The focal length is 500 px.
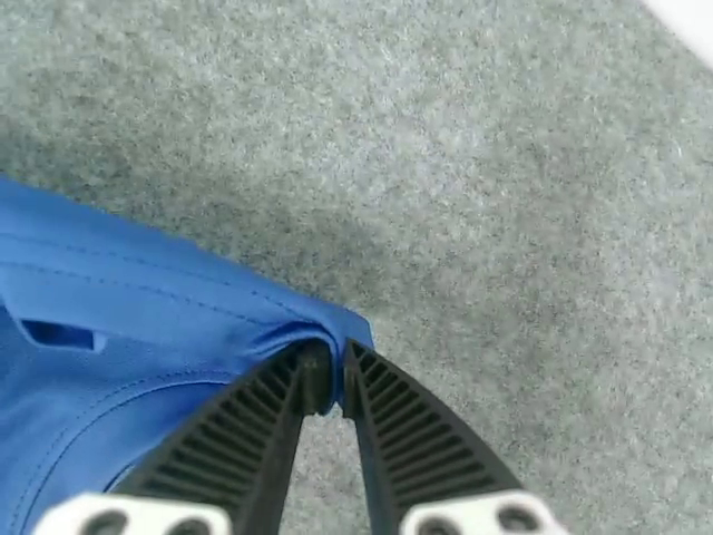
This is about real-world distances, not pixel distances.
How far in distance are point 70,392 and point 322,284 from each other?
95mm

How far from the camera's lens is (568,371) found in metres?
0.23

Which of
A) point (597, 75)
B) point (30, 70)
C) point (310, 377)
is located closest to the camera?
point (310, 377)

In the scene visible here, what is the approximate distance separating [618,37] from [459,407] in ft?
0.62

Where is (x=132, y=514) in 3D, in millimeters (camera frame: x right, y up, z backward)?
(-33, -35, -71)

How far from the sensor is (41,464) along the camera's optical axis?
16.5 cm

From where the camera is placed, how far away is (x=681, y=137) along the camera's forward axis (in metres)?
0.25

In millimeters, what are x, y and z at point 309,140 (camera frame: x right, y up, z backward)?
(-24, 52, -204)

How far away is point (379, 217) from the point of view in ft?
0.69

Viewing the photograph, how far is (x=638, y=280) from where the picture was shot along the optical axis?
242 millimetres

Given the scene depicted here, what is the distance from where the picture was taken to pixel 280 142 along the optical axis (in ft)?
0.66

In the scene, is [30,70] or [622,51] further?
[622,51]

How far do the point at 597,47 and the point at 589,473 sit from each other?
0.20 m

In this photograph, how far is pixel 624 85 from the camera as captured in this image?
240 millimetres

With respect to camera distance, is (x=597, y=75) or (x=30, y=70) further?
(x=597, y=75)

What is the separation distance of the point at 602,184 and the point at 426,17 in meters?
0.11

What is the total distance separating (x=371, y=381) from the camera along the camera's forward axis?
119 millimetres

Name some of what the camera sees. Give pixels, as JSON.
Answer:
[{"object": "blue T-shirt", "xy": [135, 323]}]
